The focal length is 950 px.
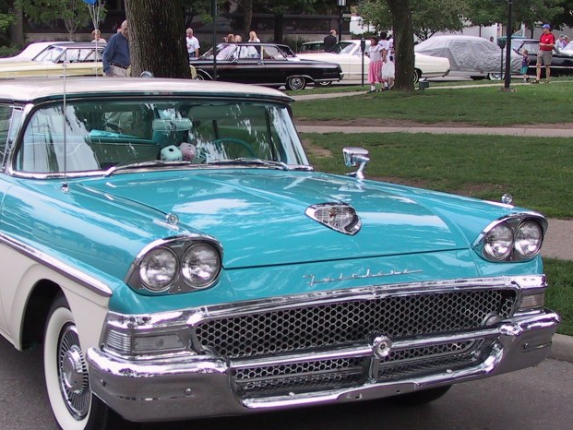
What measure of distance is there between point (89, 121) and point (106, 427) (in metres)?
1.67

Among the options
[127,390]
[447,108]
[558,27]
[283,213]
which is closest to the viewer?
[127,390]

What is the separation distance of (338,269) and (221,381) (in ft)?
2.06

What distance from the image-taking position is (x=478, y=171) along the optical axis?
1049 centimetres

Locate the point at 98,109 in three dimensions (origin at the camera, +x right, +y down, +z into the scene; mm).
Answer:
(-938, -528, 4716)

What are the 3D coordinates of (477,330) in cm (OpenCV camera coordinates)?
(77, 47, 395)

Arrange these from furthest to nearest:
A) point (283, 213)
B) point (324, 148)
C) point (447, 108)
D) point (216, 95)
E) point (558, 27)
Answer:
point (558, 27), point (447, 108), point (324, 148), point (216, 95), point (283, 213)

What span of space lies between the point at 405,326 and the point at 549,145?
911 cm

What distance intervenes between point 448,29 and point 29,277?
1847 inches

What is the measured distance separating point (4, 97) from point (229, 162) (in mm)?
1260

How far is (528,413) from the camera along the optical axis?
4.60 meters

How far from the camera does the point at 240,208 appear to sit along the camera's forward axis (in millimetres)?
3918

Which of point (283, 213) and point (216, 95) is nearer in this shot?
point (283, 213)

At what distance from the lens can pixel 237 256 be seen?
3491 millimetres

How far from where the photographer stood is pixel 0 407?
4.40 metres

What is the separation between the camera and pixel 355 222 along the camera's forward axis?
3817 millimetres

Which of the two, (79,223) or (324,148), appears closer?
(79,223)

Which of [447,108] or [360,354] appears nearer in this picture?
[360,354]

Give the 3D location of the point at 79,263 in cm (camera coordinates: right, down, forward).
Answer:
(-80, 19, 366)

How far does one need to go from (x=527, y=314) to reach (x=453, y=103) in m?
15.1

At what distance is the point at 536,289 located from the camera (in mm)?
4096

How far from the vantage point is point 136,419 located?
3332 mm

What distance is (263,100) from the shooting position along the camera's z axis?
5218 mm
